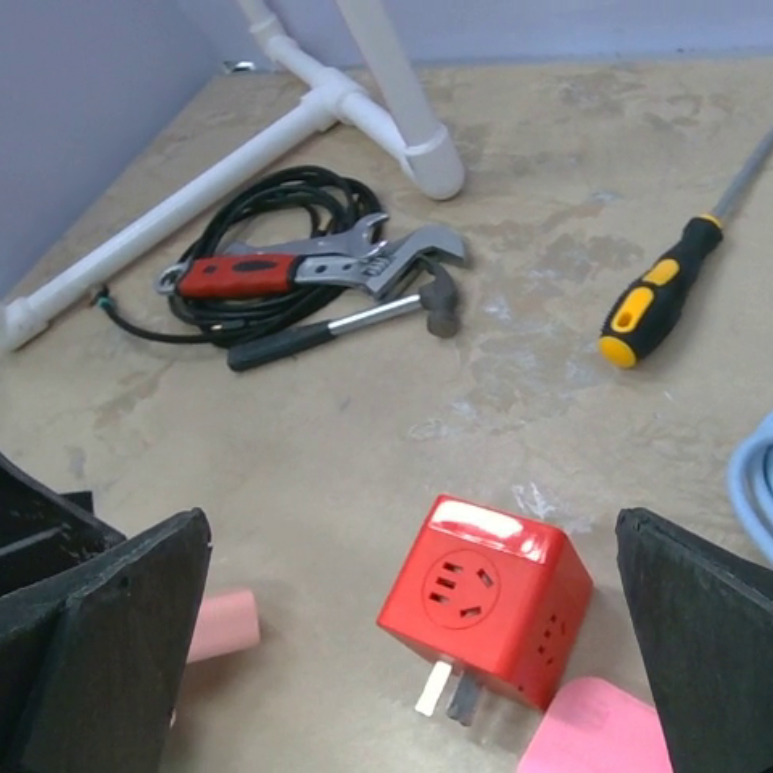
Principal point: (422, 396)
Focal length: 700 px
(1) Estimate the red cube socket's position minus the fingertip point, component-wise along the camera axes x forward, y left, z up, in metres.
Solution: 0.108, -0.026, -0.050
